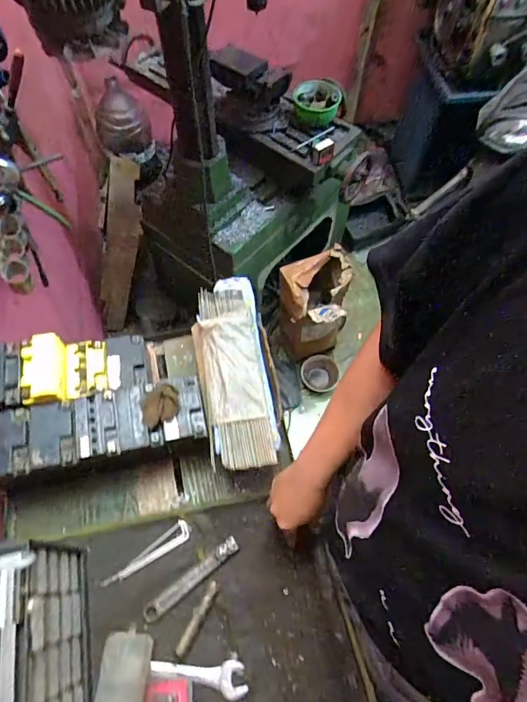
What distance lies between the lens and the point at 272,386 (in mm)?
793

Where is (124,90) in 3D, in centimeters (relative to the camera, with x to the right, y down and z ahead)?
(-52.7, -98.5, 165.8)

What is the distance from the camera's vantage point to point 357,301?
1.724 metres

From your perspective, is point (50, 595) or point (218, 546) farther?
point (218, 546)

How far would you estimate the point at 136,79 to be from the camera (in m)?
1.487

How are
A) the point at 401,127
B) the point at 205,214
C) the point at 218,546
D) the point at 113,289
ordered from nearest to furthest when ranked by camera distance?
the point at 218,546, the point at 205,214, the point at 113,289, the point at 401,127

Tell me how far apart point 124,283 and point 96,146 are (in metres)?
0.664

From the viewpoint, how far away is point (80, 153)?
1.711 meters

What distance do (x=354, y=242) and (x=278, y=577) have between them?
144.5cm

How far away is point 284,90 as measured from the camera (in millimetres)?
1182

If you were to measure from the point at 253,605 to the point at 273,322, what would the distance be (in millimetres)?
1242

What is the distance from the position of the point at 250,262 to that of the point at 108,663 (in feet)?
3.535

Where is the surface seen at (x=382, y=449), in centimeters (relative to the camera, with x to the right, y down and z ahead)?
(11.7, 9.7, 43.1)

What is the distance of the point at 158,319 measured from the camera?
1.721 m

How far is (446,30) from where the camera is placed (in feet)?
4.681

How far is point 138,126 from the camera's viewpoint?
5.743 ft

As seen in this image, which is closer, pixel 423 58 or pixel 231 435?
pixel 231 435

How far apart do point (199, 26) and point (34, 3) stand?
273mm

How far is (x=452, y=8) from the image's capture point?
4.469 feet

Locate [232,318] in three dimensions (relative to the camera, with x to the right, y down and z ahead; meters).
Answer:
(-0.057, -0.060, 0.809)

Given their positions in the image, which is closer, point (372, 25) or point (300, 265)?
point (300, 265)

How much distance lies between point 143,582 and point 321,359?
109.2cm

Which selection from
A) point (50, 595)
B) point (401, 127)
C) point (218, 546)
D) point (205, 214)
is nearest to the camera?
point (50, 595)
